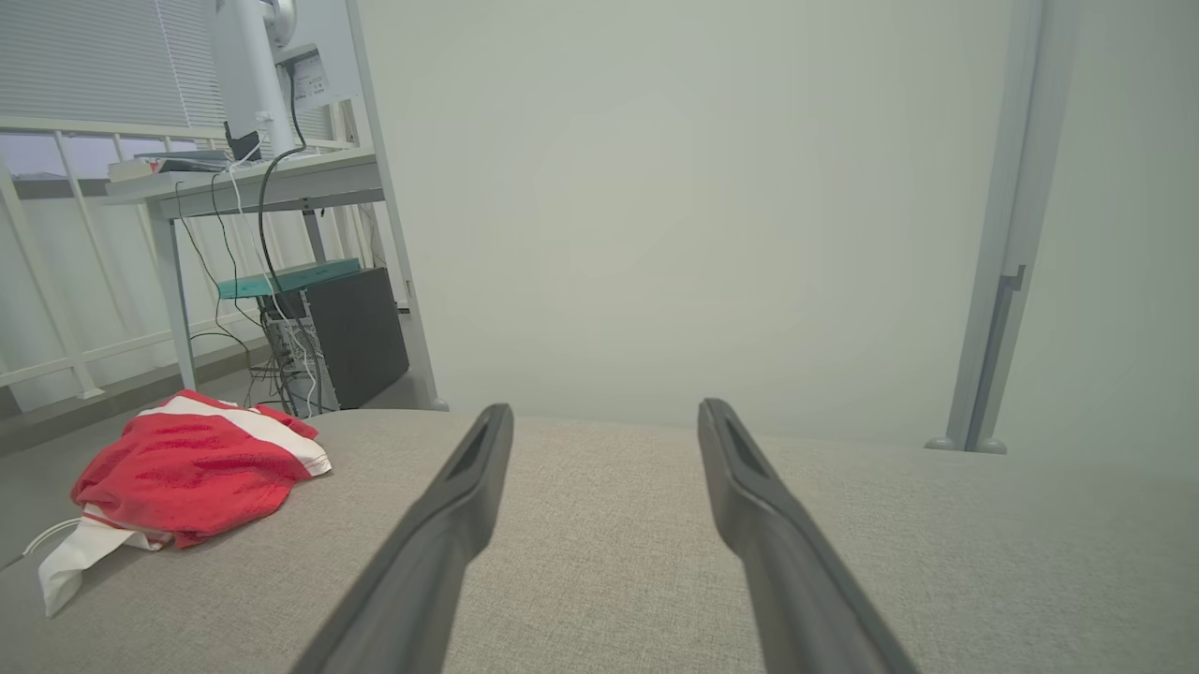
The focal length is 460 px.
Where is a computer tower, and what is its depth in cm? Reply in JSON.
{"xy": [339, 321], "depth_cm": 156.8}
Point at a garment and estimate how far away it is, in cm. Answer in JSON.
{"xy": [206, 461], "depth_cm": 39.2}
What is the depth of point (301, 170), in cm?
97.2
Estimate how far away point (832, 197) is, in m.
0.629
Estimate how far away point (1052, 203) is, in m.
0.547
